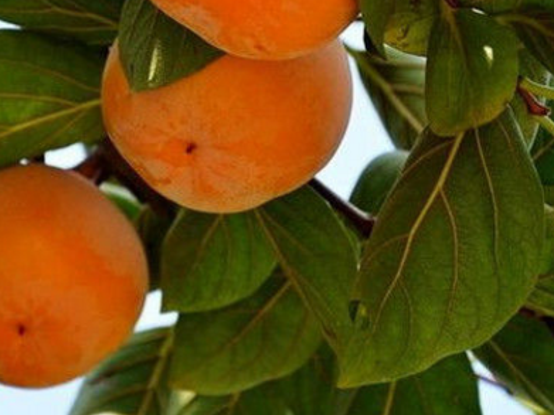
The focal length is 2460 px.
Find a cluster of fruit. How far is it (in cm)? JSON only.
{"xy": [203, 131], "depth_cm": 72.5}
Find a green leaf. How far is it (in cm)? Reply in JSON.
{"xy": [448, 252], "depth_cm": 72.0}
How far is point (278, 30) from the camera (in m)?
0.655
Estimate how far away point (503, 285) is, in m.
0.725
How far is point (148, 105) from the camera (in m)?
0.734
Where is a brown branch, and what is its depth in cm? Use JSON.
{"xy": [345, 208], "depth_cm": 83.9}
